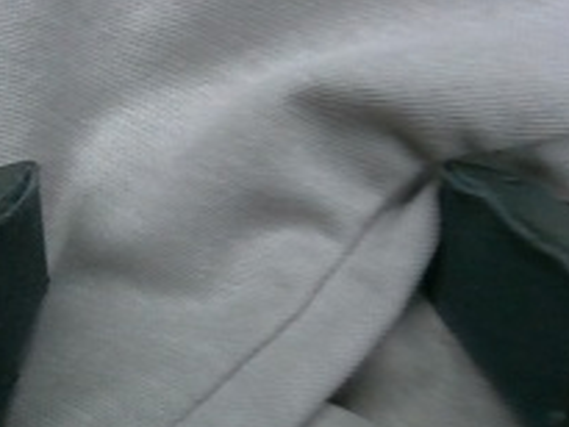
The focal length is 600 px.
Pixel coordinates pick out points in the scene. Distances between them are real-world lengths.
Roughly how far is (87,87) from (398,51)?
62 mm

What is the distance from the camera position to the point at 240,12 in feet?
0.413

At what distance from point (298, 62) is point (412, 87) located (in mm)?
25

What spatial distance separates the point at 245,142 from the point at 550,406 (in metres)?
0.063

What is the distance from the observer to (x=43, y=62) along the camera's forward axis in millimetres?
122

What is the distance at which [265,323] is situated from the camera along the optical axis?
0.328 feet

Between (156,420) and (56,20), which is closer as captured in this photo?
(156,420)

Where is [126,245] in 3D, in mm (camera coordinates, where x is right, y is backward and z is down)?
(-29, -108, 6)

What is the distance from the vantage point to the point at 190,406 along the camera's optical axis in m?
0.092

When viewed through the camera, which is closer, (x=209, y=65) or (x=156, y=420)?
(x=156, y=420)

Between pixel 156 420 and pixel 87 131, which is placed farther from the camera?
pixel 87 131

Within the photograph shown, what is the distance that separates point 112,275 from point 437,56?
0.234 feet

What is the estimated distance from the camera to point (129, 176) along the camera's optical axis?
0.376 feet

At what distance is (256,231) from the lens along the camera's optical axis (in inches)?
4.38

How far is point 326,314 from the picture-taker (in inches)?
3.99

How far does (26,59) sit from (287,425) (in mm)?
90

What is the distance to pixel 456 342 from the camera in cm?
10.4

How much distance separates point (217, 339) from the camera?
0.323ft

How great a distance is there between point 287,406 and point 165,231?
3.7 cm

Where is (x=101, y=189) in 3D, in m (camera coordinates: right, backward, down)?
(-0.036, -0.115, -0.005)

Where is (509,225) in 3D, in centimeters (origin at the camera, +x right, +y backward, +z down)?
(3.1, -9.1, 0.2)
